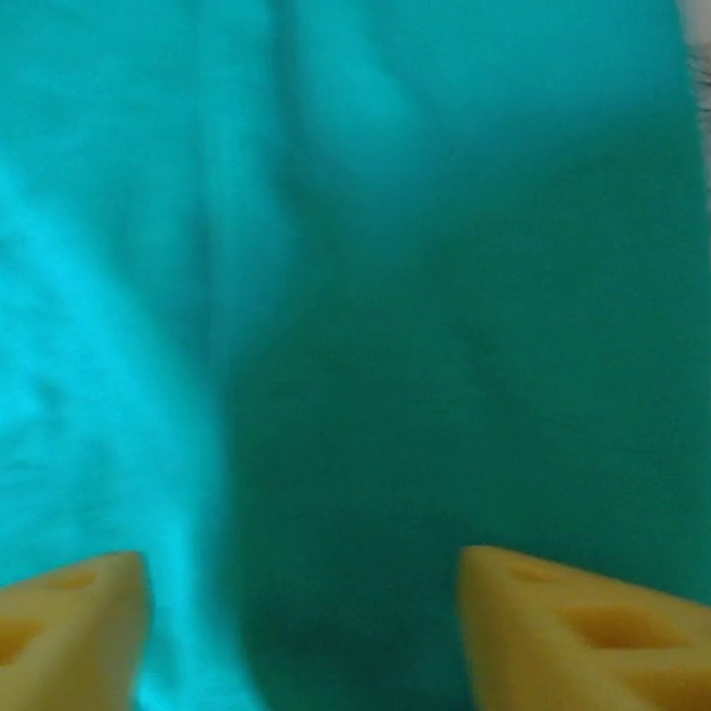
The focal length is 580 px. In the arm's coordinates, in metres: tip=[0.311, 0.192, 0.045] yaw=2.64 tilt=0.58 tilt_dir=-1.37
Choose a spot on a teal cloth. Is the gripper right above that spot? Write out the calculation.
Teal cloth: at (296, 299)
Where the gripper would land: (348, 532)
Gap right in the image ≈ -0.011 m
Gap up in the image ≈ 0.047 m
Image right, in the arm's axes = (cos(yaw), sin(yaw)) = (cos(2.64), sin(2.64)) = (-0.877, 0.481)
Image up, in the arm's axes = (-sin(yaw), cos(yaw)) = (-0.481, -0.877)
Move = gap right * image right + gap up * image up = -0.011 * (-0.877, 0.481) + 0.047 * (-0.481, -0.877) = (-0.013, -0.047) m
Goal = tip + move = (0.311, 0.192) + (-0.013, -0.047) = (0.298, 0.145) m
Distance to move = sqrt((-0.013)^2 + (-0.047)^2) = 0.049 m
Lined up (within 0.02 m)? 0.049 >= 0.02, so no
